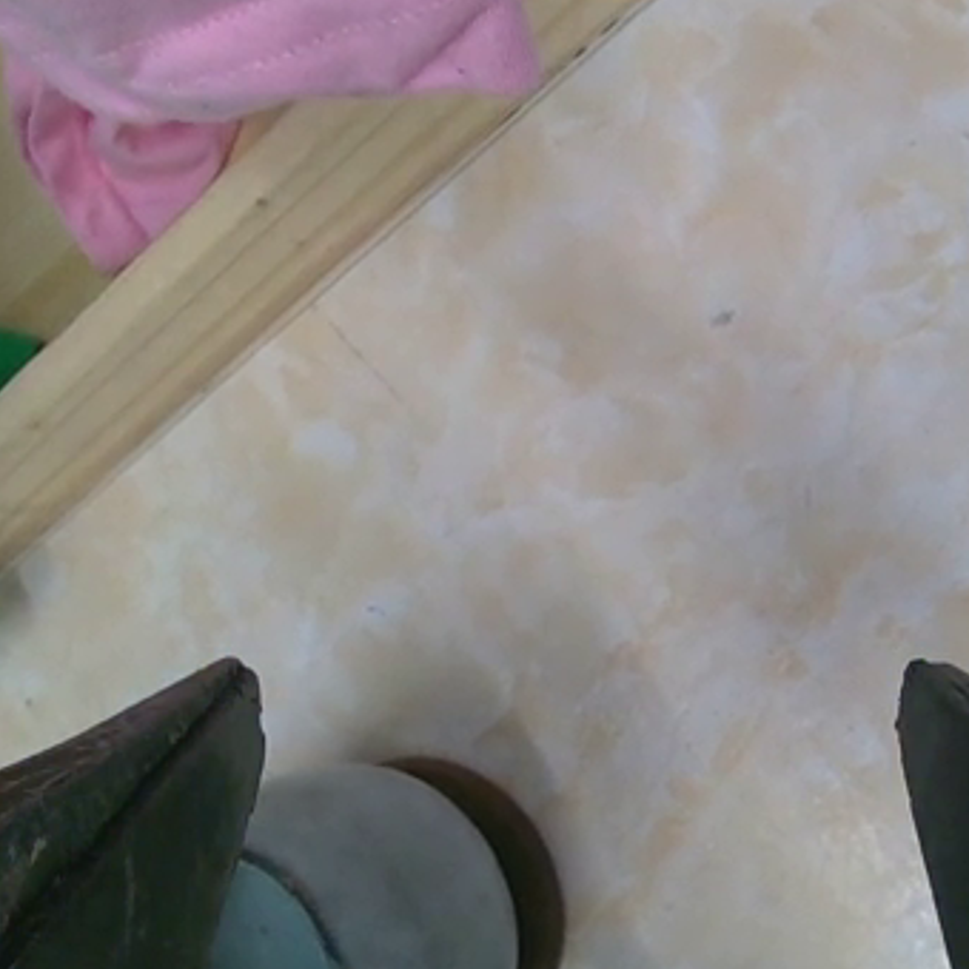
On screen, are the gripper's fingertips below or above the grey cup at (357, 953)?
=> above
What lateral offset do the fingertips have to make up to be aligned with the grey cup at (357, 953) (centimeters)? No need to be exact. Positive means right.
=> -5
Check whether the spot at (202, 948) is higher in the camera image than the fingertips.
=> no
